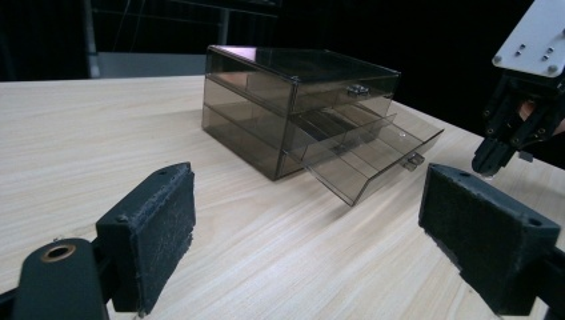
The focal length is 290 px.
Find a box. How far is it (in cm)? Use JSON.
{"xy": [297, 103], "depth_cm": 26.8}
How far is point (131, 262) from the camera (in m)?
0.063
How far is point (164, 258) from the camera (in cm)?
7.6
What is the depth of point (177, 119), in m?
0.379
